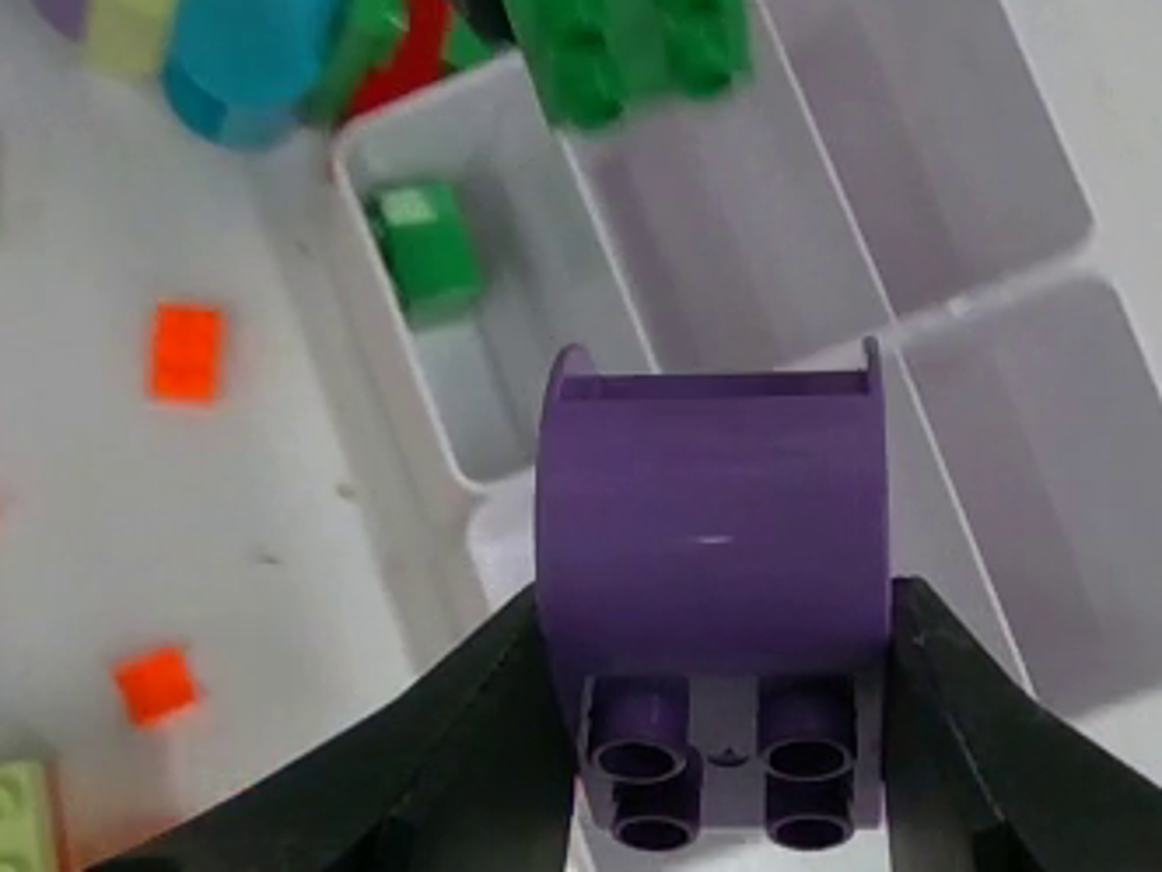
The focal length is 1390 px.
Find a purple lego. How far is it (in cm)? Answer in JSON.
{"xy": [715, 509], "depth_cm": 12.6}
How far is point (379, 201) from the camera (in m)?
0.362
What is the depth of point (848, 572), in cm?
12.6
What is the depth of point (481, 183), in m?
0.388
